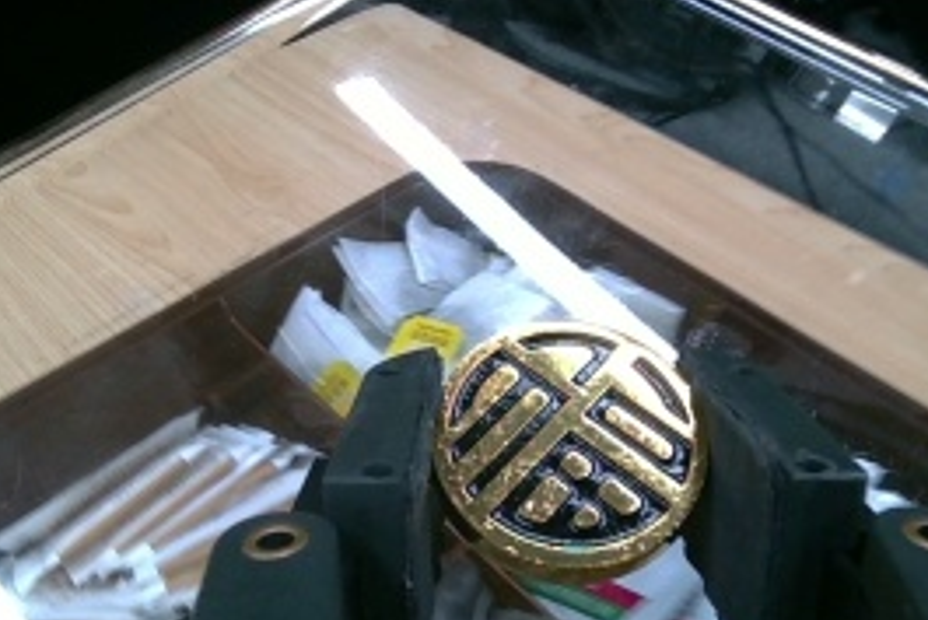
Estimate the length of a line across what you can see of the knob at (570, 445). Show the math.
Actual span ≈ 3.3 cm
Endpoints: (570, 324), (570, 576)
Span in the image = 576 - 324 = 252 px
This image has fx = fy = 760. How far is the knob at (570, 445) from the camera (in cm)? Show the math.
Distance = focal length · actual span / span in the image = 760 · 3.3 / 252 = 10.0 cm
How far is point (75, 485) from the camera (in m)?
0.23
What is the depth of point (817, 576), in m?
0.07
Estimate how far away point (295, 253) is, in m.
0.28
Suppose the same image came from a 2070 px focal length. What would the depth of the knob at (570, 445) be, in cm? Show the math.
Distance = focal length · actual span / span in the image = 2070 · 3.3 / 252 = 27.1 cm
